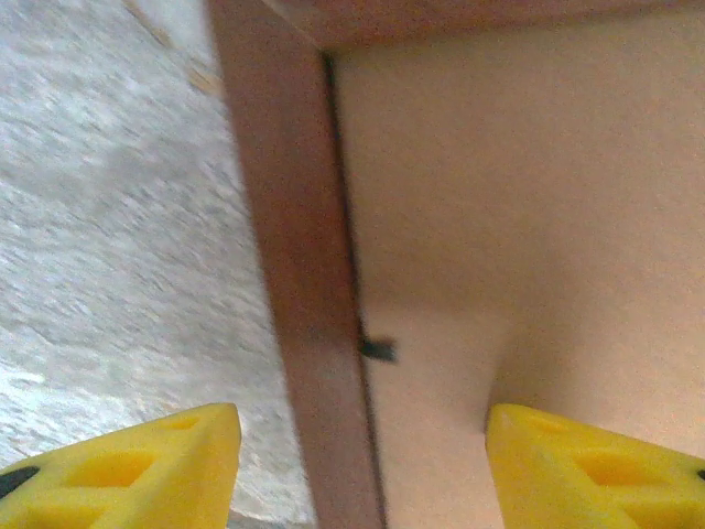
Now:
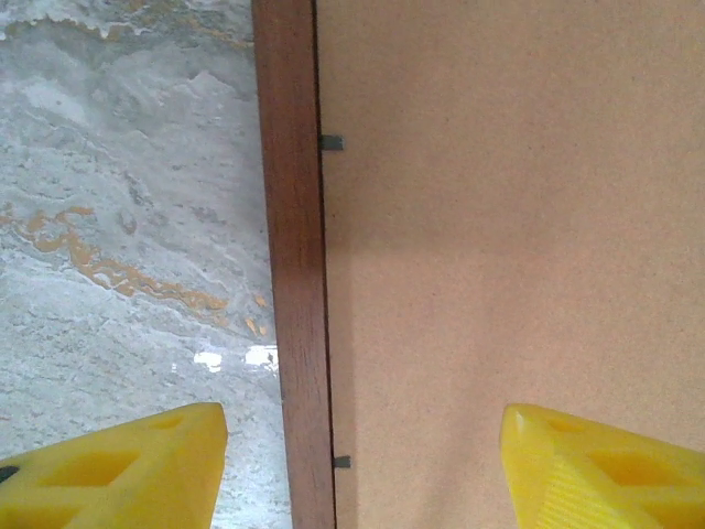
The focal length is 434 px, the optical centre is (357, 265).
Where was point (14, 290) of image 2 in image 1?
out of view
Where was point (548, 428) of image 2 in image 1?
on the gripper
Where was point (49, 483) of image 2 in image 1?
on the gripper
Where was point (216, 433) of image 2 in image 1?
on the gripper
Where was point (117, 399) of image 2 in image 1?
out of view
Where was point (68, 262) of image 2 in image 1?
out of view
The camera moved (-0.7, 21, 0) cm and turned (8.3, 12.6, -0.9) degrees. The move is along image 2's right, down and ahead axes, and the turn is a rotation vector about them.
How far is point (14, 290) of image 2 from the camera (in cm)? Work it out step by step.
Match in image 1: out of view, so can't triangulate
Depth ~ 13.4 cm
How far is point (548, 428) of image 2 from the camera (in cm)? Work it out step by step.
Match in image 1: it moves with the camera, so can't triangulate
Depth ~ 7.6 cm
